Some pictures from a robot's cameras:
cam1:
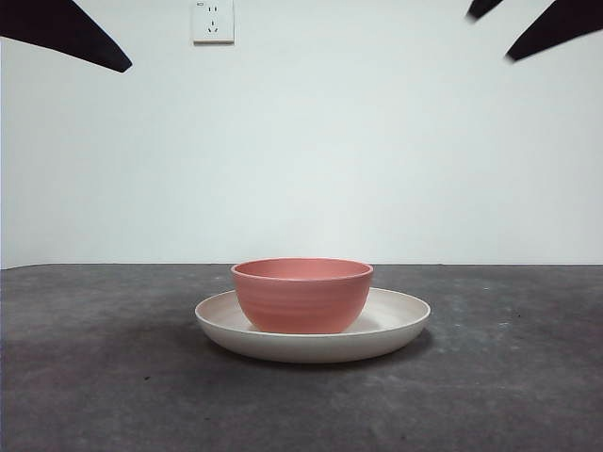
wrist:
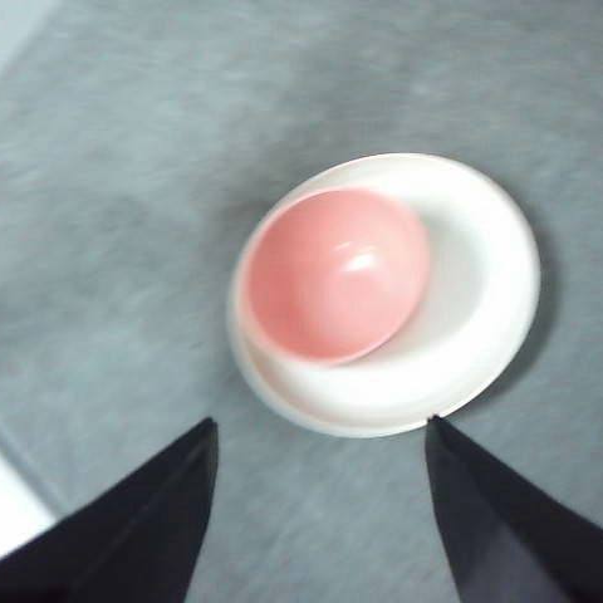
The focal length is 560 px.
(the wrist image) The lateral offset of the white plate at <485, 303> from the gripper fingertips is 102 millimetres to the right.
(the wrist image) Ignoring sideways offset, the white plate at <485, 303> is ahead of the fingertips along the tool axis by 221 millimetres.
